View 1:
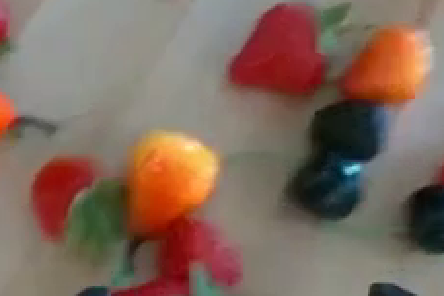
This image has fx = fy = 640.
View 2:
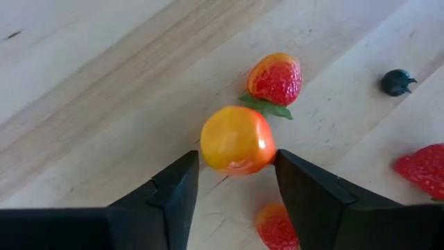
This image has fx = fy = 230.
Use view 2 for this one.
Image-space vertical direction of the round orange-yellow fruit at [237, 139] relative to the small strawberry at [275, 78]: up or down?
down
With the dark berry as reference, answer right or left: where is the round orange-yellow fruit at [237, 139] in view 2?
left
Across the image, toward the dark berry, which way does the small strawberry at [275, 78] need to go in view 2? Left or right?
right
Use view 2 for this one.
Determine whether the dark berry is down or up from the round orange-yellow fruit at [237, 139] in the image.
up
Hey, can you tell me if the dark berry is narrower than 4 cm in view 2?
yes
